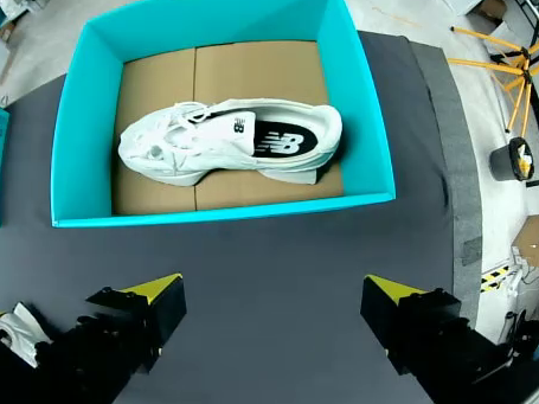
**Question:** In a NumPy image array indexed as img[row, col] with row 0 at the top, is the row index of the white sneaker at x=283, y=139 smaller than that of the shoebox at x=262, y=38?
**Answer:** no

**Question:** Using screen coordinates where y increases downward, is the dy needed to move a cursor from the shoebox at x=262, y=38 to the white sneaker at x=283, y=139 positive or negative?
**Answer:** positive

